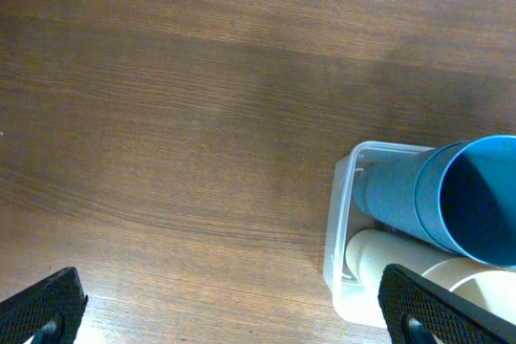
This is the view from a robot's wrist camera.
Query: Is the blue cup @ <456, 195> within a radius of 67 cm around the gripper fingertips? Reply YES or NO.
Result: YES
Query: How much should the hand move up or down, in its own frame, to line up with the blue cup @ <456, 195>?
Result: 7.7 cm down
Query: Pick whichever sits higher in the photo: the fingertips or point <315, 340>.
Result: the fingertips
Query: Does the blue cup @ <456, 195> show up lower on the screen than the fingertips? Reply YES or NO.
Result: NO
